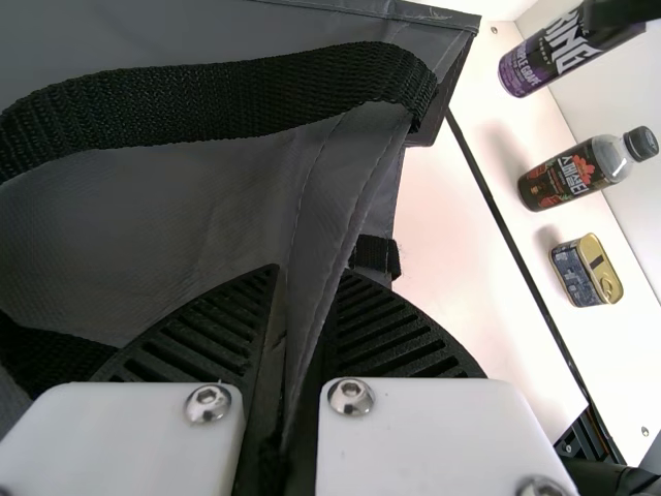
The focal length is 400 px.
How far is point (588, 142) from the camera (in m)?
0.511
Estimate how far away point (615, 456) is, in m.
0.522
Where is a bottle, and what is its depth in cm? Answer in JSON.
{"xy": [600, 162], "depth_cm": 49.4}
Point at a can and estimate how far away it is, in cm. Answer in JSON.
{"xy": [589, 278], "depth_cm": 54.6}
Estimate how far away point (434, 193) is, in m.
0.504
